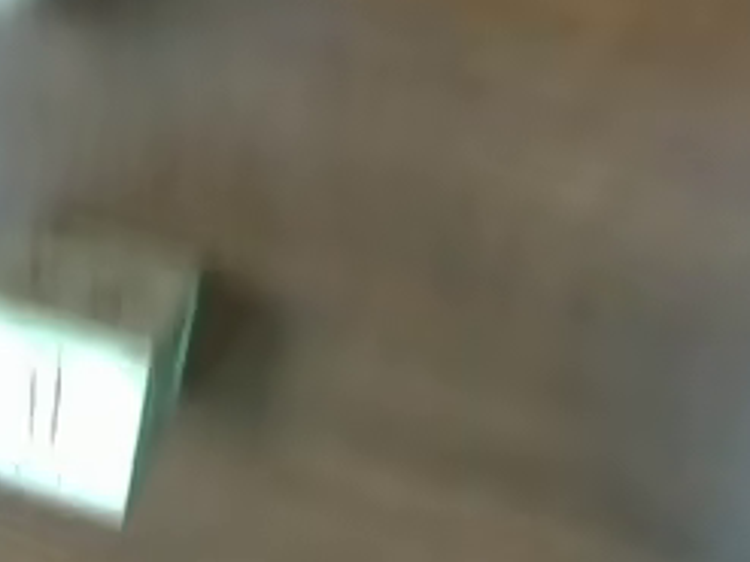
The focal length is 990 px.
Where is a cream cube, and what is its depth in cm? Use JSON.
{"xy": [68, 323], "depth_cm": 13.0}
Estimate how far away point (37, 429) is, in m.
0.138
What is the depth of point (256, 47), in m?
0.137
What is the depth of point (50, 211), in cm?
15.6
